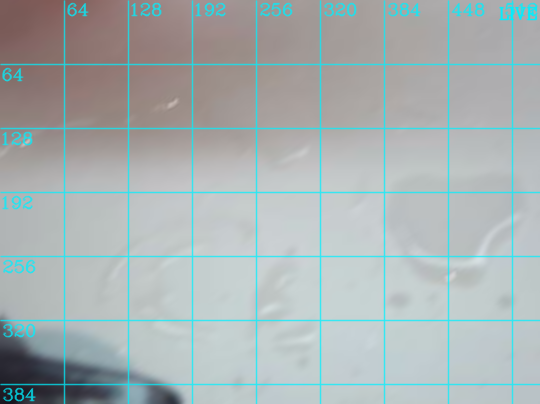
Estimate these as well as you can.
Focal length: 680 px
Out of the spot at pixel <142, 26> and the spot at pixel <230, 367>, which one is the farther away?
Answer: Farther: the spot at pixel <142, 26>
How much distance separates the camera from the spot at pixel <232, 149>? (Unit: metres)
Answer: The spot at pixel <232, 149> sits about 0.241 m away.
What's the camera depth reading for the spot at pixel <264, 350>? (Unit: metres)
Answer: Roughly 0.191 m from the viewpoint.
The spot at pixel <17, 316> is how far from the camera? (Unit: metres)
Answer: I'd say 0.211 m.
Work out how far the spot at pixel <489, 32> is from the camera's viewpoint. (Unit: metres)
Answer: About 0.258 m.
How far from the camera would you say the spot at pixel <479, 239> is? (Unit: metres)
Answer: Roughly 0.203 m from the viewpoint.
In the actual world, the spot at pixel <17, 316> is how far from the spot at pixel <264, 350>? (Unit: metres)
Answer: Approximately 0.080 m.
